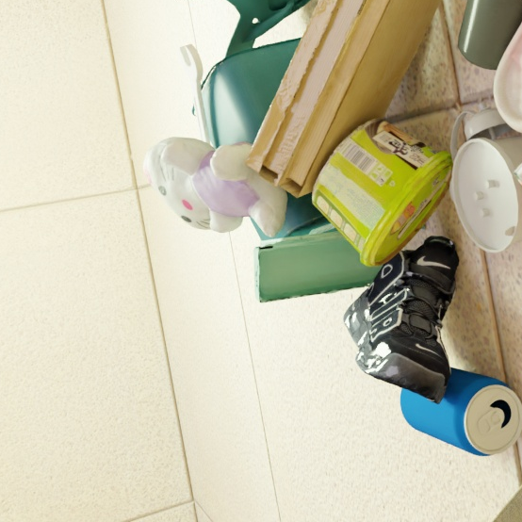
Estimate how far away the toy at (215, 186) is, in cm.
99.4
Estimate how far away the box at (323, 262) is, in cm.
100.5
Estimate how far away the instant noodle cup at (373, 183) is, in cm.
90.8
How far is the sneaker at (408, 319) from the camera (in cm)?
91.8
